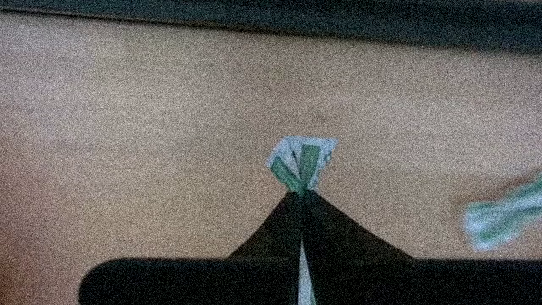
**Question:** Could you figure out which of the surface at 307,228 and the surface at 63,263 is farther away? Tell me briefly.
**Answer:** the surface at 63,263

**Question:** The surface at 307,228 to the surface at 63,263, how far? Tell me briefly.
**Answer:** Looks like 17.6 centimetres.

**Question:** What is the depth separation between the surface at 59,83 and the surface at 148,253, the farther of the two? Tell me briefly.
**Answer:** 2.7 centimetres farther.

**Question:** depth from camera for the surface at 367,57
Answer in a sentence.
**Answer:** It's 14.8 centimetres away.

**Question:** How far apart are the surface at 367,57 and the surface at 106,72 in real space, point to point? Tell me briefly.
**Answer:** Best guess: 14.2 centimetres.

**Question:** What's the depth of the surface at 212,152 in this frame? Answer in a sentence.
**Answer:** I'd say 16.2 centimetres.

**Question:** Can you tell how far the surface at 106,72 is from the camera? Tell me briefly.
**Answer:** 14.8 centimetres or so.

